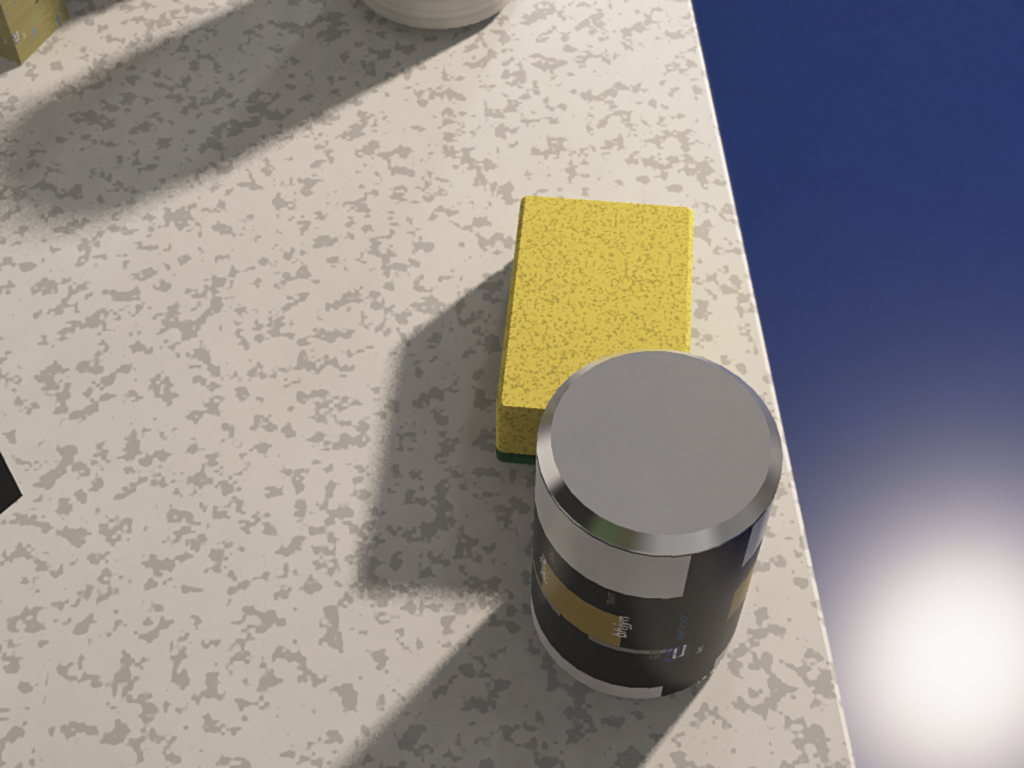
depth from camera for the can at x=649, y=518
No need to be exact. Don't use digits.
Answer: Four hundred eighteen millimetres
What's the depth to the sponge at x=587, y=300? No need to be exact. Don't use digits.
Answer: Five hundred sixty millimetres
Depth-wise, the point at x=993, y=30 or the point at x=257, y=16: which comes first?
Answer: The point at x=257, y=16
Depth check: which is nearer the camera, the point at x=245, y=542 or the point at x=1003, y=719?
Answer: The point at x=245, y=542
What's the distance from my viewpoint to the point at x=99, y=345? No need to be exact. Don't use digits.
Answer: Five hundred ninety-one millimetres
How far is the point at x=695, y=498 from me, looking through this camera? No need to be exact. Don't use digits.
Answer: Four hundred twenty-two millimetres
